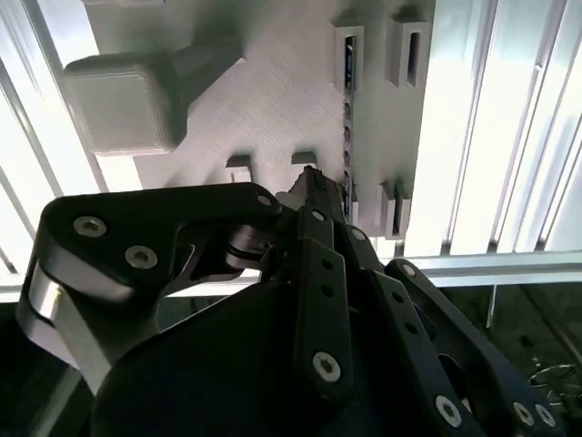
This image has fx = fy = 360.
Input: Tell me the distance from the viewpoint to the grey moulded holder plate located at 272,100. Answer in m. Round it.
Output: 0.24 m
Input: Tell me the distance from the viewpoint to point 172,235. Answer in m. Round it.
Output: 0.09 m
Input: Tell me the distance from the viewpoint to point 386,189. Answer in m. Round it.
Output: 0.26 m
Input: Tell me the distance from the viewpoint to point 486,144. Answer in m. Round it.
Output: 0.25 m
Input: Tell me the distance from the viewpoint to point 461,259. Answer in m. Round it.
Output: 0.31 m
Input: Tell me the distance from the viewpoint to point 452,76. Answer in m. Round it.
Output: 0.23 m
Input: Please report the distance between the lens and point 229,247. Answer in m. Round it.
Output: 0.11 m
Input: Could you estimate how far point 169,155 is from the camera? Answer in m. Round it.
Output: 0.26 m
